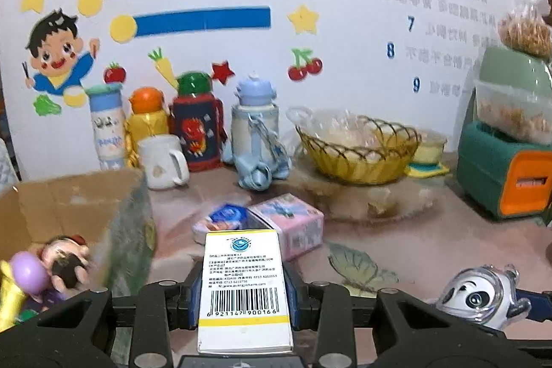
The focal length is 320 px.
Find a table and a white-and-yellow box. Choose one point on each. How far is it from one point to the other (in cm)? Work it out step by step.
Table: at (454, 229), depth ≈ 38.1 cm
White-and-yellow box: at (244, 284), depth ≈ 10.7 cm
Gap in the image plane ≈ 29.9 cm
Depth gap = 38.1 − 10.7 = 27.4 cm
Total distance = √(gap in the image plane² + depth gap²) = √(29.9² + 27.4²) = 40.6 cm
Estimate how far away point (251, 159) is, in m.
0.55
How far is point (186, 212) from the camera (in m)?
0.49
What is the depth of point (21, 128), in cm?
68.6
